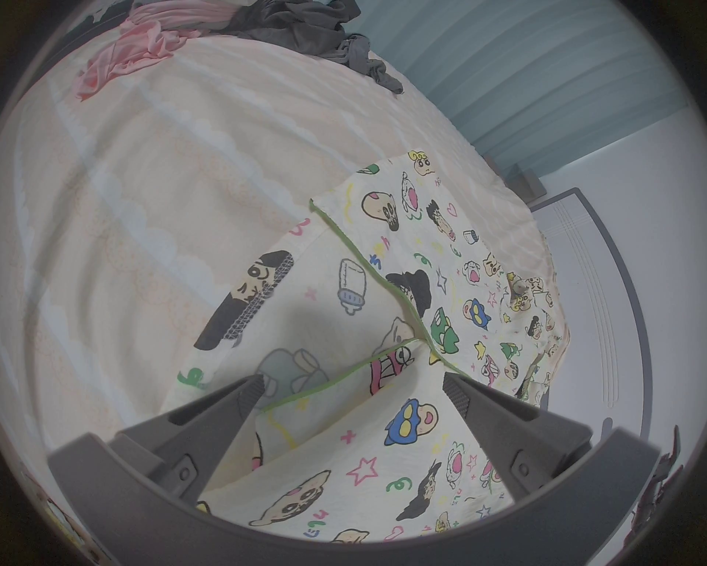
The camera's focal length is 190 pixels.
Prompt: depth of the point at [235, 235]
Measure in cm. Reply in plain English.
Response: The picture puts the point at [235, 235] at a depth of 9.7 centimeters.

Prompt: What's the distance from my viewpoint to the point at [360, 160], in cm? Reply in plain English.
Response: The distance from the camera to the point at [360, 160] is 17.4 centimeters.

Prompt: From where this photo was taken, how far away is the point at [523, 327], in cm? Reply in plain English.
Response: From where the picture was taken, the point at [523, 327] is about 28.7 centimeters away.

